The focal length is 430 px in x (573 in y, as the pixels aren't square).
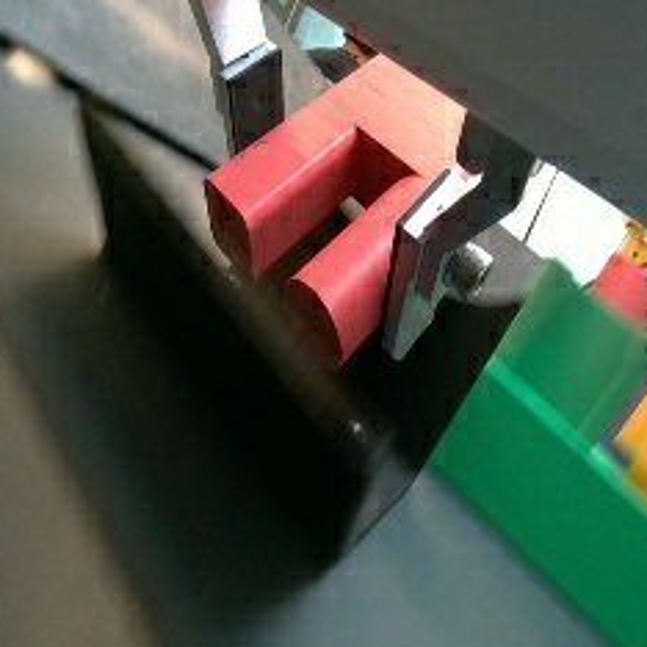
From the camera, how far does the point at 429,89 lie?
6.37 inches

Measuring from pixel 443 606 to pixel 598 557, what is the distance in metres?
0.11

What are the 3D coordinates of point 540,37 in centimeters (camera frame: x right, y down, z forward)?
(3.1, -3.1, 6.3)

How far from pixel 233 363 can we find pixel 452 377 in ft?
0.32

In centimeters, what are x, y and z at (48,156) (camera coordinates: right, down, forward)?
(-12.2, -5.6, 18.6)

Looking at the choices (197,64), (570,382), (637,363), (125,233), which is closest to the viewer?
(125,233)

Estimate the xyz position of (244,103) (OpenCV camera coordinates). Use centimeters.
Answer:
(-2.7, -5.6, 14.5)

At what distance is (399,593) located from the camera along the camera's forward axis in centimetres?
12.7

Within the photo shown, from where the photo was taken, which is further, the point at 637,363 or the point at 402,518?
the point at 637,363

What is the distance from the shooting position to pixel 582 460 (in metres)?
0.20

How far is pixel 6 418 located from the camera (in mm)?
82

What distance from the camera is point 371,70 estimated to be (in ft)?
0.55

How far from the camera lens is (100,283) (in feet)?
0.46

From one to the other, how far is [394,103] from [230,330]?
96 mm

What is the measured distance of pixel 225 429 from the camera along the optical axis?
12.7 cm

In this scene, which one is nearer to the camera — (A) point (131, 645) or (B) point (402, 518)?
(A) point (131, 645)

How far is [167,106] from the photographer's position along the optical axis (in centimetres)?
35.9

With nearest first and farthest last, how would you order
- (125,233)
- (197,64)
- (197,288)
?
(197,288) < (125,233) < (197,64)

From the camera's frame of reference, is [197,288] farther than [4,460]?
Yes

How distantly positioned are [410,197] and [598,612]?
18.1 cm

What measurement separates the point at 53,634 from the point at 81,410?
42 millimetres

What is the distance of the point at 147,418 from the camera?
0.11m

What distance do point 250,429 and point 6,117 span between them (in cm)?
16.7
